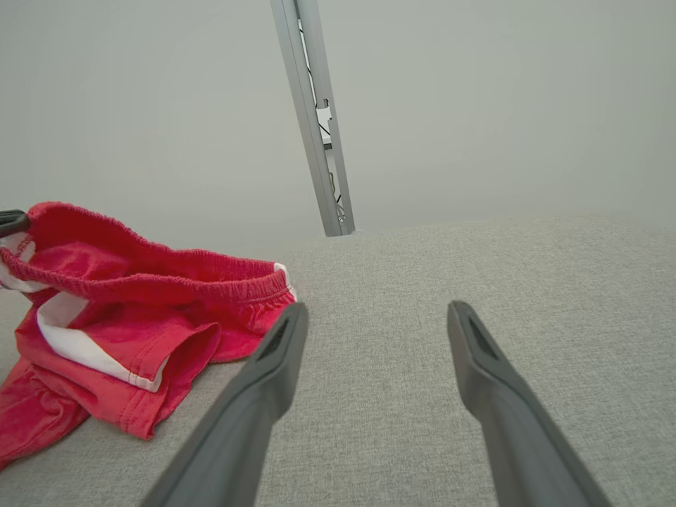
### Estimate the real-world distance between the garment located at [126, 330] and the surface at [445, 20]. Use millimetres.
~635mm

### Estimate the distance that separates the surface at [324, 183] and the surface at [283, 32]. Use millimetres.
~259mm

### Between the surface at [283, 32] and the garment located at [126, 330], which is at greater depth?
The surface at [283, 32]

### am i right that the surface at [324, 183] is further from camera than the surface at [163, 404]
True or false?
True

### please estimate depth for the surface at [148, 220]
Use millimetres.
~777mm

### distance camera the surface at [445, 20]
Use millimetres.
~579mm

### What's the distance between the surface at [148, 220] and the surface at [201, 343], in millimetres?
~626mm

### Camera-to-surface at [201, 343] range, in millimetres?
~245mm

